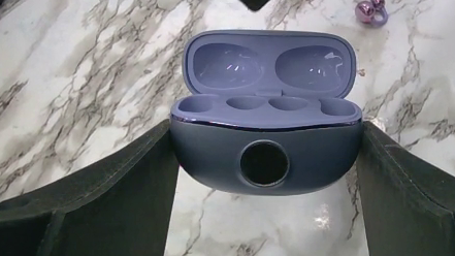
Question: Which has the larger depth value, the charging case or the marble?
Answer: That's the marble.

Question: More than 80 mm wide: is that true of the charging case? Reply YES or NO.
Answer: NO

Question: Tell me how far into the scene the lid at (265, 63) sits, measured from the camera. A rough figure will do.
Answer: 140 mm from the camera.

